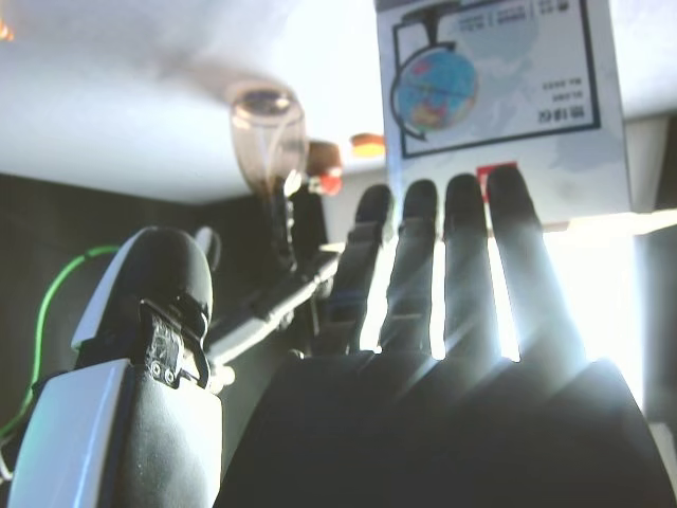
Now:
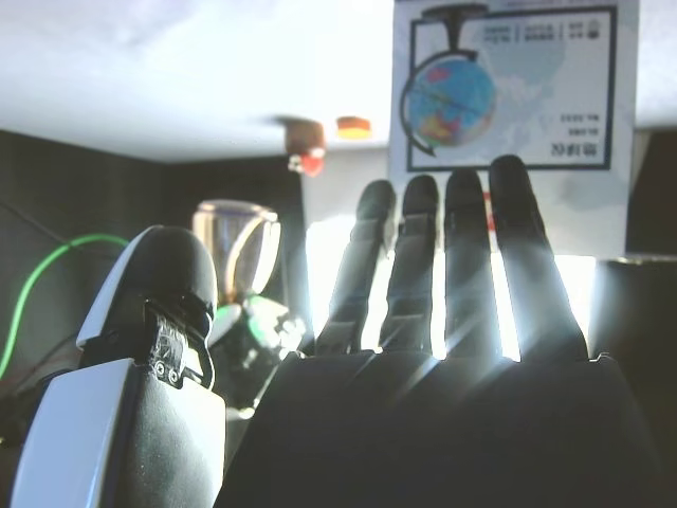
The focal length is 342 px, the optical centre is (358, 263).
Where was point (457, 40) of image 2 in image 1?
[436, 35]
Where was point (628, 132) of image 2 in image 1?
[614, 91]
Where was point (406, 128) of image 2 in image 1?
[398, 120]
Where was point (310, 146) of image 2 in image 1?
[328, 166]
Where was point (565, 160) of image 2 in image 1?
[553, 125]
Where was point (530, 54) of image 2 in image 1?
[505, 35]
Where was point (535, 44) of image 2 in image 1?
[509, 25]
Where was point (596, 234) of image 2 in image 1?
[596, 192]
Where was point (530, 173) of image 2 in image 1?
[521, 142]
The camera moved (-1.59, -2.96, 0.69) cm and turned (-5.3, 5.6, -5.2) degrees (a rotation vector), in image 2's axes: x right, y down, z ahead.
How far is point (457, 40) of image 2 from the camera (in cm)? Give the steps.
Same point in image 1: (436, 35)
Lens distortion: small
Corrected for the turn = (436, 35) rotated by (5.3, -5.6, 5.2) degrees = (428, -1)
Disparity in y = -1 - 40 = -41 px
Pixels from centre = -1 - 263 = -264 px
Depth = (focal length · move down - pixels from centre · move ahead) / disparity = (342 · (-2.96) - (-264) · 0.69) / (-41) = (-1012.32 - (-182.16)) / (-41) = -830.16 / (-41) = 20.2 cm
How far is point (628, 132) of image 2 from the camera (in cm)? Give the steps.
Same point in image 1: (614, 91)
Lens distortion: small
Corrected for the turn = (614, 91) rotated by (5.3, -5.6, 5.2) degrees = (591, 85)
Disparity in y = 85 - 132 = -47 px
Pixels from centre = 85 - 263 = -178 px
Depth = (focal length · move down - pixels from centre · move ahead) / disparity = (342 · (-2.96) - (-178) · 0.69) / (-47) = (-1012.32 - (-122.82)) / (-47) = -889.5 / (-47) = 18.9 cm
